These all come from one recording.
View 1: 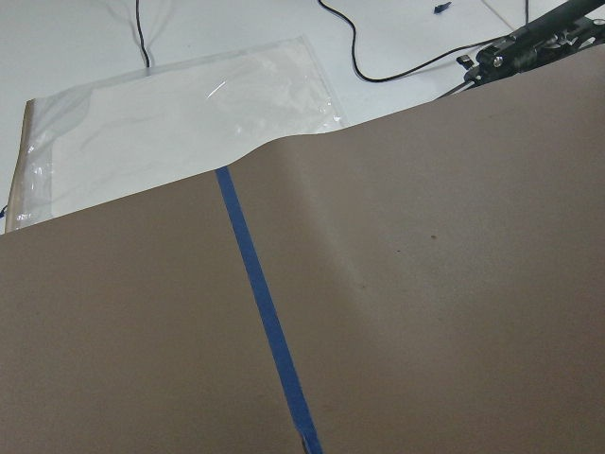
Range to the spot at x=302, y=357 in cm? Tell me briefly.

26.1cm, roughly.

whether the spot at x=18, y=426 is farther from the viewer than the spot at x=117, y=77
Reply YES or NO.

NO

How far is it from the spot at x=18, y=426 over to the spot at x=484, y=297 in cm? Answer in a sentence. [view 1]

That's roughly 28.7cm.

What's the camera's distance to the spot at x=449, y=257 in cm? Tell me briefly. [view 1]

Estimated at 28.8cm.

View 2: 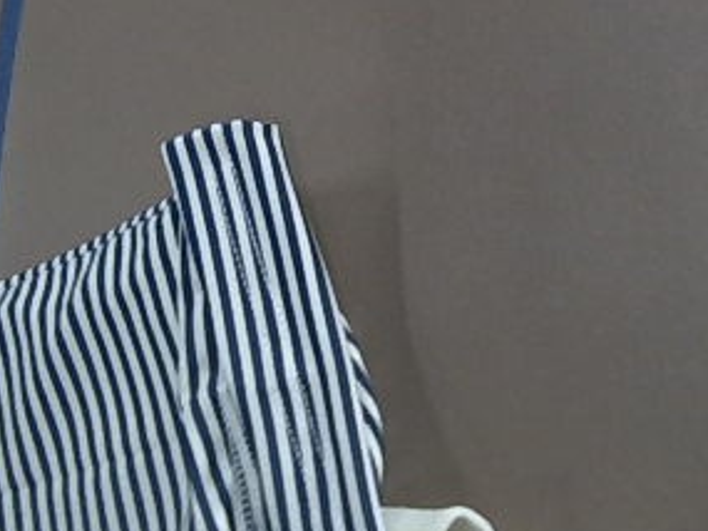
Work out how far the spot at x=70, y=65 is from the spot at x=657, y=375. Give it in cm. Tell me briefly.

About 25.4cm.

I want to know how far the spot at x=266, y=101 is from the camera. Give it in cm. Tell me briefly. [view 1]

53.3cm.

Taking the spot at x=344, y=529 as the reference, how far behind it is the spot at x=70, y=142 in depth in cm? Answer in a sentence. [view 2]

It's 12.4cm deeper.

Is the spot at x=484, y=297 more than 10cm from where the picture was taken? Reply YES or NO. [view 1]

YES

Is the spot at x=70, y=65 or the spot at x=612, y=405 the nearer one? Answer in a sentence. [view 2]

That's the spot at x=612, y=405.

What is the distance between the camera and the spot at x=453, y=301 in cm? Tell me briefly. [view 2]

34.6cm.

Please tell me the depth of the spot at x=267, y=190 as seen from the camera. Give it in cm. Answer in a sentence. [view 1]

The spot at x=267, y=190 sits about 32.7cm away.

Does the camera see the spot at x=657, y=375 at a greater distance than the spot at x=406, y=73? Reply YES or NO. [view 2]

NO

